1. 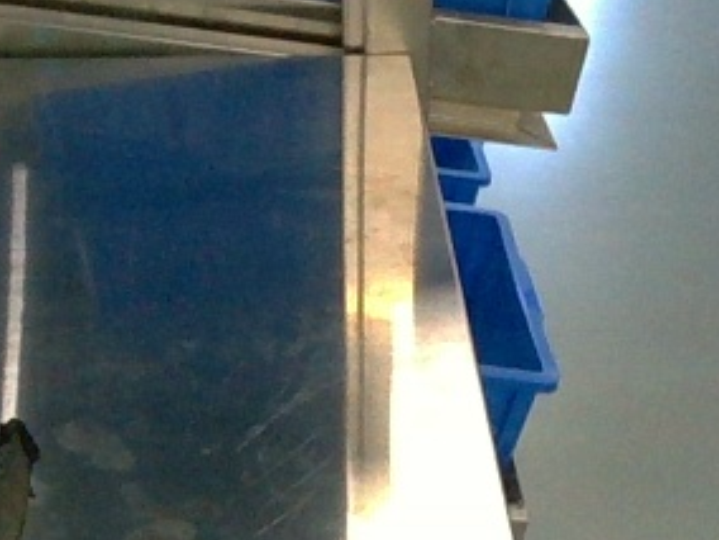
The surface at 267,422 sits 41 cm from the camera.
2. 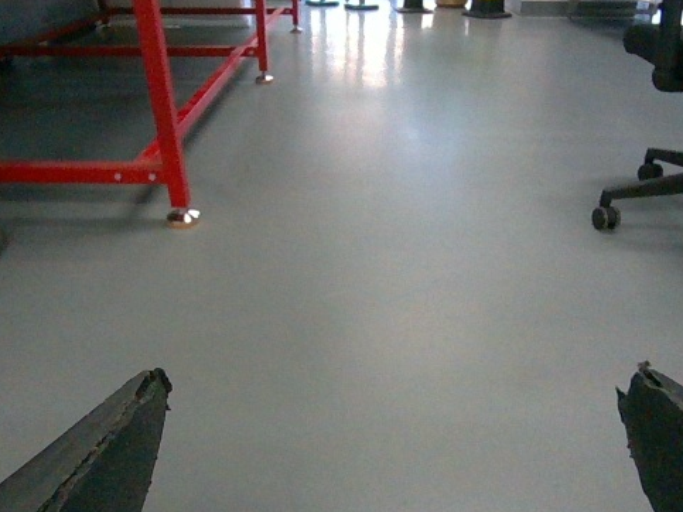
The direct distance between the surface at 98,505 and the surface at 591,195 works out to 164 cm.
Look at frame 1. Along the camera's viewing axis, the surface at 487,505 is 37 cm out.
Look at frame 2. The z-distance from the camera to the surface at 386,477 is 77 cm.
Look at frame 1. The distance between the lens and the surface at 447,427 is 41 cm.
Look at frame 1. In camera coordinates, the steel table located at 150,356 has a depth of 44 cm.
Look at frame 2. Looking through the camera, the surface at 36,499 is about 7 cm away.
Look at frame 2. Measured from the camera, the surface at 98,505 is 8 cm away.
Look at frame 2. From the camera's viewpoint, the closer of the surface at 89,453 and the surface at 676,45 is the surface at 89,453.
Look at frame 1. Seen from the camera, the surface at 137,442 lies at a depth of 40 cm.
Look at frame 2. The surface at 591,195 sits 155 cm from the camera.
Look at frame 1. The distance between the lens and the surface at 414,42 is 73 cm.
